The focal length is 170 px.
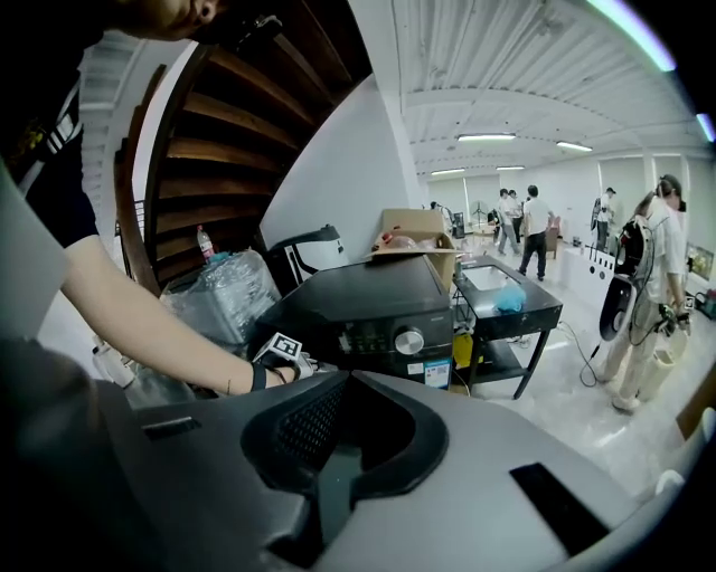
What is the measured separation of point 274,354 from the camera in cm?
31.6

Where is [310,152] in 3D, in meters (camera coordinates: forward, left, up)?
(1.359, 0.433, 1.310)

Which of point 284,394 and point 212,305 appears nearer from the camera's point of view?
point 284,394

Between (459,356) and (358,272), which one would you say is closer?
(358,272)

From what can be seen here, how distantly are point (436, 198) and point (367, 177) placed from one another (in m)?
4.988

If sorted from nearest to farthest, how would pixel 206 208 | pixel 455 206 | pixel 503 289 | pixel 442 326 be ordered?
1. pixel 442 326
2. pixel 503 289
3. pixel 206 208
4. pixel 455 206

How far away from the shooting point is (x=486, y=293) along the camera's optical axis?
2.787 ft

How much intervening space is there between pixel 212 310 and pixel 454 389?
1467 millimetres

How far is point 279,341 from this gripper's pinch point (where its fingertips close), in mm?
288

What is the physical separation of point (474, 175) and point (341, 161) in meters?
5.792

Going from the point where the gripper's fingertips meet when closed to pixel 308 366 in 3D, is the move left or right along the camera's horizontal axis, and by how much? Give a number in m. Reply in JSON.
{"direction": "left", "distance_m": 0.095}

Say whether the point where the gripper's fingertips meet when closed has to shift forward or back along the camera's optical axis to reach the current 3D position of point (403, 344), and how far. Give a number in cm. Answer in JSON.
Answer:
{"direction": "forward", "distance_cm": 24.7}

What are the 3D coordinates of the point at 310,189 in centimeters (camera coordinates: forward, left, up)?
(153.3, 44.9, 98.6)

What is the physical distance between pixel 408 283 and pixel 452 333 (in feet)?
0.649

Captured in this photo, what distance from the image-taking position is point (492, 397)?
2.947 ft

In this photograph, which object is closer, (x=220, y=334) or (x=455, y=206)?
(x=220, y=334)

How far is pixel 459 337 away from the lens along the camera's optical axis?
3.749 feet

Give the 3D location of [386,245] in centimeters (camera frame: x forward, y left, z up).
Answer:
(107.6, -20.4, 27.6)

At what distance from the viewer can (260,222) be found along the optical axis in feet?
5.820

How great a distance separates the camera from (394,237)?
107.9cm

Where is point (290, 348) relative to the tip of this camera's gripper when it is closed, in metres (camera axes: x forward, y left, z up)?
(0.235, 0.133, -0.078)

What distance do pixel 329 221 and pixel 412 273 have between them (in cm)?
133.9

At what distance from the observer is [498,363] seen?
848 millimetres

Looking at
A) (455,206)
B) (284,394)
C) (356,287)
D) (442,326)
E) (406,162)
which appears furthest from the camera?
(455,206)

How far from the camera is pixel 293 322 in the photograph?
446mm

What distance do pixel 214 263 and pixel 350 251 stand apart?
1.284m

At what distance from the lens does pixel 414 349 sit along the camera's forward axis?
1.151 feet
